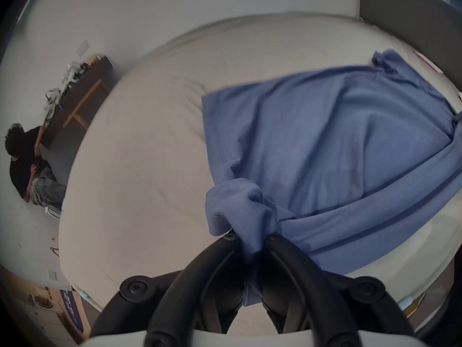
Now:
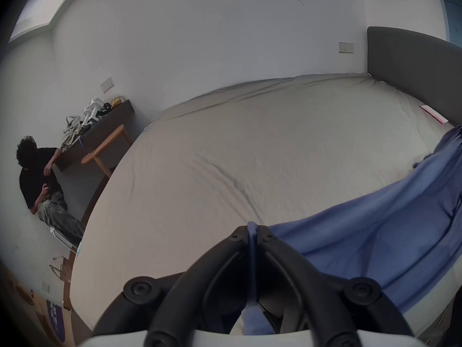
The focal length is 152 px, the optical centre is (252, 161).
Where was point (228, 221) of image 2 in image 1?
[193, 118]
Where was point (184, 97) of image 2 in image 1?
[162, 41]
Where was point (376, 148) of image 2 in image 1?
[363, 62]
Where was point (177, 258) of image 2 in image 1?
[139, 169]
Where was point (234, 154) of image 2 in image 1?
[207, 66]
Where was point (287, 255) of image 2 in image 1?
on the gripper
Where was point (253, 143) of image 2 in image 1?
[228, 56]
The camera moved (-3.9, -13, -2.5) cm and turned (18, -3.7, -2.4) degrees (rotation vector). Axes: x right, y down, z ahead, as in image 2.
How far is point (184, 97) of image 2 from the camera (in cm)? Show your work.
Same point in image 1: (162, 41)
Lens distortion: too large to triangulate
Estimated depth ≈ 114.6 cm
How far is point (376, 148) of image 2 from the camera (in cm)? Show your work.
Same point in image 1: (363, 62)
Lens distortion: too large to triangulate
Estimated depth ≈ 38.6 cm
